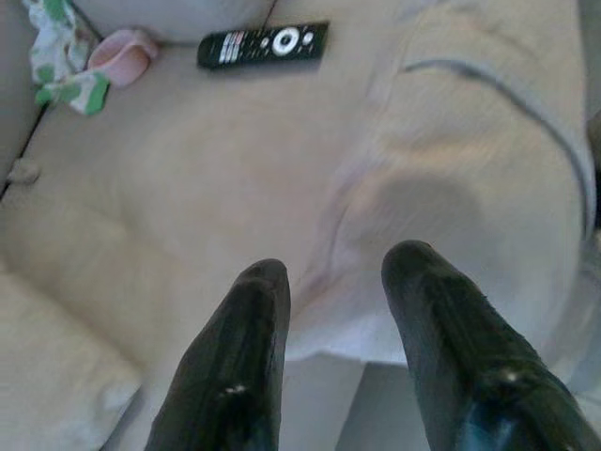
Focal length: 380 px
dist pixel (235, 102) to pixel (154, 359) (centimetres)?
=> 28.4 cm
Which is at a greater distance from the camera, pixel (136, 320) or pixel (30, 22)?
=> Pixel (30, 22)
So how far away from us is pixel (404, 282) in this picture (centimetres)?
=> 8.8 cm
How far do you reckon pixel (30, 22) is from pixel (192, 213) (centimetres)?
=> 48.3 cm
